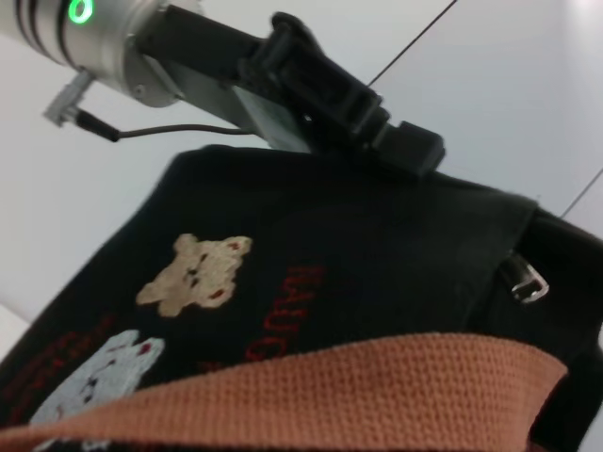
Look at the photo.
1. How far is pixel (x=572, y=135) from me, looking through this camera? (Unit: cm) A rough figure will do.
approx. 63 centimetres
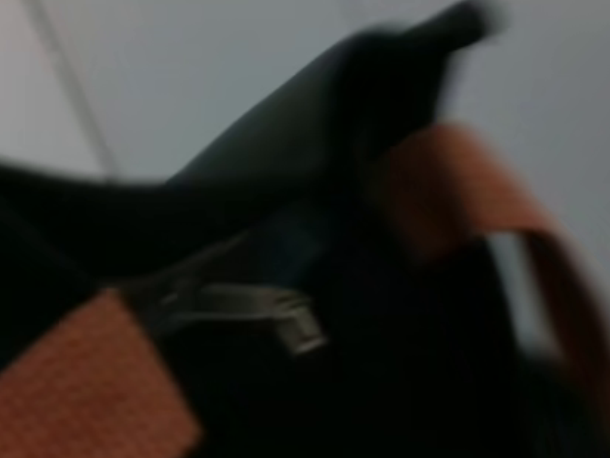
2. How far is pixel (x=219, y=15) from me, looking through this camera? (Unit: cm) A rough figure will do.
approx. 67 centimetres
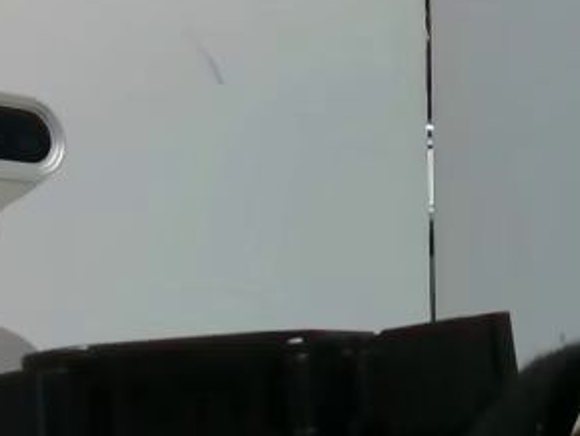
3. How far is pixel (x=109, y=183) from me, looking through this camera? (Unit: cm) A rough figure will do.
approx. 74 centimetres
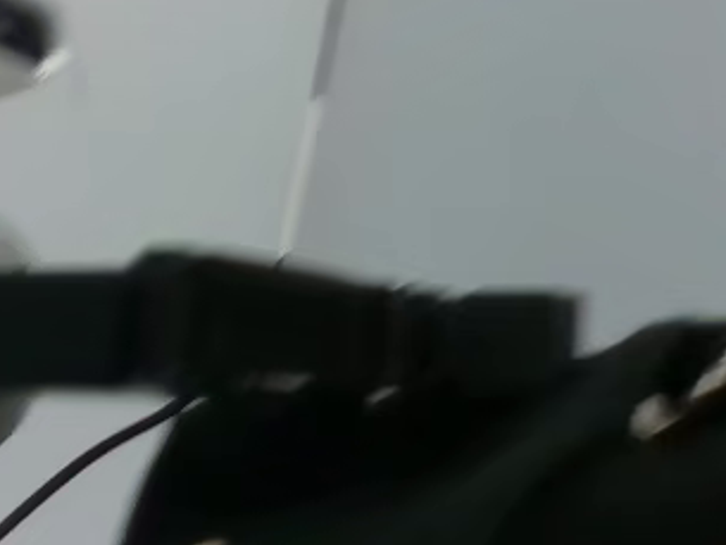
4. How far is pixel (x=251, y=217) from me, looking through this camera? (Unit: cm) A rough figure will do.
approx. 85 centimetres
